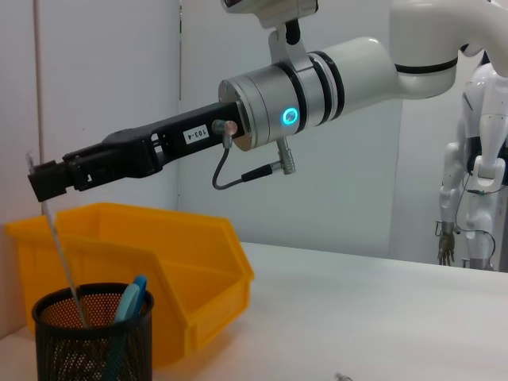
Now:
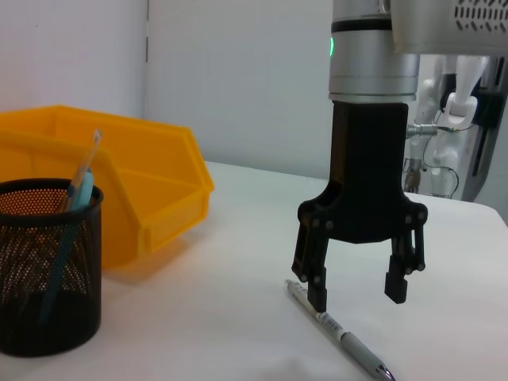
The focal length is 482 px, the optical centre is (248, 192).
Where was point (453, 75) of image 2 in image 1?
[477, 137]
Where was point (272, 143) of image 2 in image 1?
[305, 220]
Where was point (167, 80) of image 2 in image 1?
[200, 166]
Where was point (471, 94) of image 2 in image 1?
[498, 155]
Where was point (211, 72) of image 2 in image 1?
[241, 156]
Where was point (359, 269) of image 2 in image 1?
[410, 357]
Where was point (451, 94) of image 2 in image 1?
[477, 157]
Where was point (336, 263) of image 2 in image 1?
[385, 351]
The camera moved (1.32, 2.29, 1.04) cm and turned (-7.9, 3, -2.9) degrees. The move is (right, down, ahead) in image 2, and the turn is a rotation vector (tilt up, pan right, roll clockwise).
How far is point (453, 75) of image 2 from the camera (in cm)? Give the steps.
Same point in image 1: (477, 137)
Lens distortion: small
Without the rotation = (477, 137) rotated by (7.9, -3, 2.9) degrees = (456, 81)
Parallax in y = 81 - 75 = 6 px, too small to triangulate
Estimated depth: about 188.1 cm
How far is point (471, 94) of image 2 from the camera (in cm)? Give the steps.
Same point in image 1: (498, 155)
Lens distortion: small
Without the rotation = (498, 155) rotated by (7.9, -3, 2.9) degrees = (474, 101)
Parallax in y = 101 - 94 = 7 px, too small to triangulate
Estimated depth: about 178.6 cm
